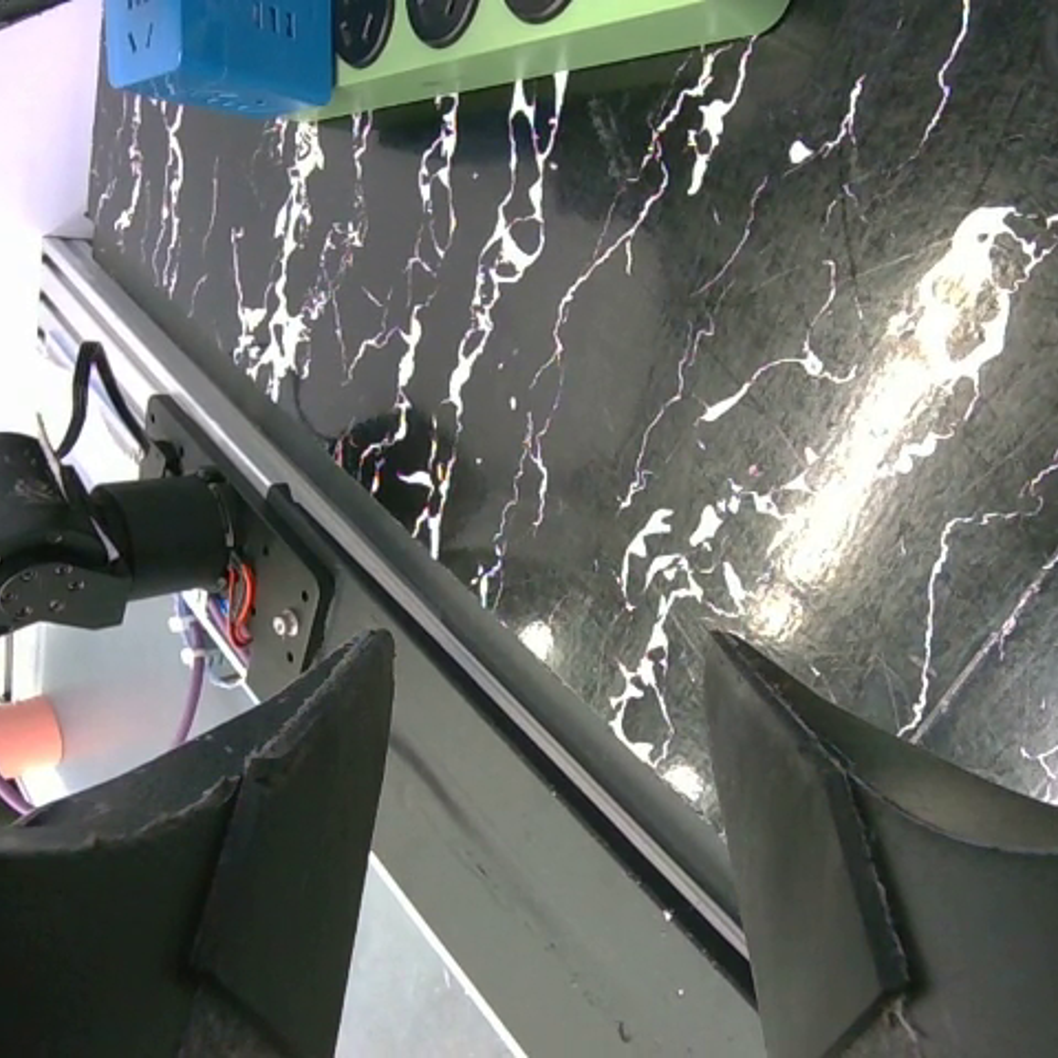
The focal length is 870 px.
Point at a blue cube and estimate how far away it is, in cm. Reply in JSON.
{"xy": [245, 56], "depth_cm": 29.4}
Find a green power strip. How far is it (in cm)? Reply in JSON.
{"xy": [490, 42], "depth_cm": 26.9}
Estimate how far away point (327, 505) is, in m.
0.425
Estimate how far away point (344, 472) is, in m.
0.407
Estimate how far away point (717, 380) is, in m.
0.264
